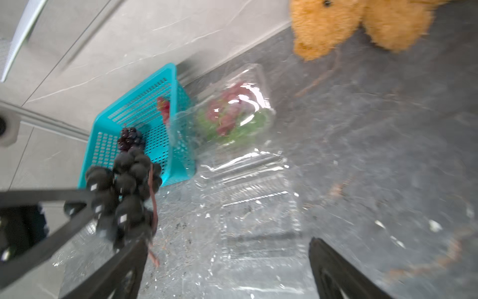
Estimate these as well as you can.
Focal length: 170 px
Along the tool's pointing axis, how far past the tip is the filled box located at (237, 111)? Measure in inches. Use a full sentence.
The fingertips would draw even with the filled box located at (237, 111) after a forward move of 8.9 inches.
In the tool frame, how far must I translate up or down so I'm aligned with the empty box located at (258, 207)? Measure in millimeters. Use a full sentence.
The TCP, moving up or down in the tool frame to center on the empty box located at (258, 207), needs to go 128 millimeters down.
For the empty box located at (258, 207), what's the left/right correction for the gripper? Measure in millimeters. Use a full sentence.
With respect to the gripper tips, the lateral displacement of the empty box located at (258, 207) is 48 millimeters to the right.
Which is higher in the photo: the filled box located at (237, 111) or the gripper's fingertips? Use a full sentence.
In the photo, the filled box located at (237, 111) appears higher than the gripper's fingertips.
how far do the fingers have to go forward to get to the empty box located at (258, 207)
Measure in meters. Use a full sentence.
Along the tool axis, the empty box located at (258, 207) sits beyond the tool tip by 0.160 meters.
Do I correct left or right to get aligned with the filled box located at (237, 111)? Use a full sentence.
To reach the filled box located at (237, 111), the hand has to go right.
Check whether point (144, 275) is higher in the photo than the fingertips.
No.
